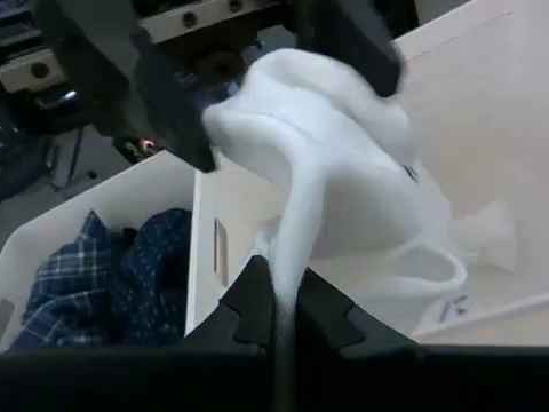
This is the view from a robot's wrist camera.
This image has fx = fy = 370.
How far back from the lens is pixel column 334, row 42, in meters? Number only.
0.149
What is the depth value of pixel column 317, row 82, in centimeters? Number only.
11.4
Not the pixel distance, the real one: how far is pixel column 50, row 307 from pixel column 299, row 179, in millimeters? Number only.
424
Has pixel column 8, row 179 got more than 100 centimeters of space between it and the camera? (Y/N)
Y
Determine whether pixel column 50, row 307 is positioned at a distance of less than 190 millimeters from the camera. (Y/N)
N
